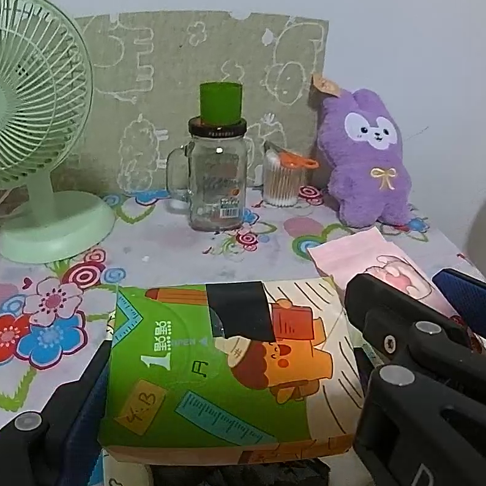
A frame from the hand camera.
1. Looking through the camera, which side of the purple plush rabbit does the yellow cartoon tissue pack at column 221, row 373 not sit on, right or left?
Right.
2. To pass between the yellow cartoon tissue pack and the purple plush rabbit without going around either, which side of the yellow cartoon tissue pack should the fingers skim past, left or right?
Right.
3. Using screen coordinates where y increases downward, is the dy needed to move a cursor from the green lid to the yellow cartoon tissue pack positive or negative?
Positive.
